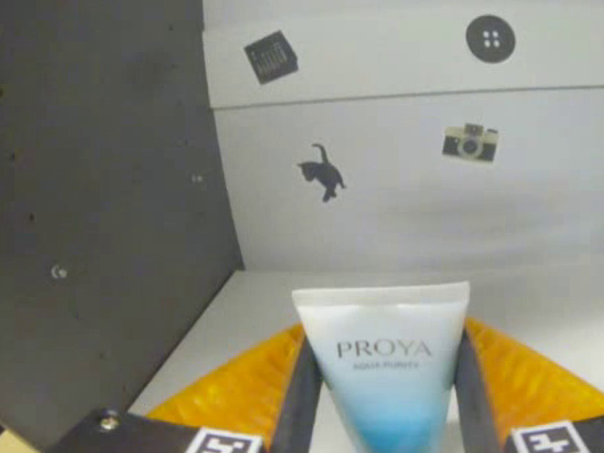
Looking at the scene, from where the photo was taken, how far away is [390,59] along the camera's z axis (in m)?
0.302

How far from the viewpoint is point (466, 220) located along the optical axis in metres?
0.341

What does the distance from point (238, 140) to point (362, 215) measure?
0.411 feet

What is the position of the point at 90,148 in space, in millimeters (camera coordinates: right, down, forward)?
(-115, -42, 212)

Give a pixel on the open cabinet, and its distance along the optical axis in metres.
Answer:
[32, 97], 0.169 metres

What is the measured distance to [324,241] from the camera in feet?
1.232

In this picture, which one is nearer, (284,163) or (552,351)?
(552,351)

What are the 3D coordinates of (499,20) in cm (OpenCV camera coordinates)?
(14.3, -17.4, 26.6)

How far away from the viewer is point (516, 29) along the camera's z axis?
10.51 inches

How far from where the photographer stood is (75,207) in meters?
0.206

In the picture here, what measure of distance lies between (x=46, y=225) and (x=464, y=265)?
0.311 metres

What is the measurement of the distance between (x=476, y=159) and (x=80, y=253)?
0.942 feet

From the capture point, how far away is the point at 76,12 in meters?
0.181

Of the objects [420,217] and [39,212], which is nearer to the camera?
[39,212]

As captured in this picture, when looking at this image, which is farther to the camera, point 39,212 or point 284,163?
point 284,163

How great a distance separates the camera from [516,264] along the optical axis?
1.111 ft

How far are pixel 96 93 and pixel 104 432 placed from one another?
0.197m

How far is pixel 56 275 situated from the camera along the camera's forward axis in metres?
0.192

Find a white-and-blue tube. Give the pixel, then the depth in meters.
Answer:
(390,384), 0.126 meters
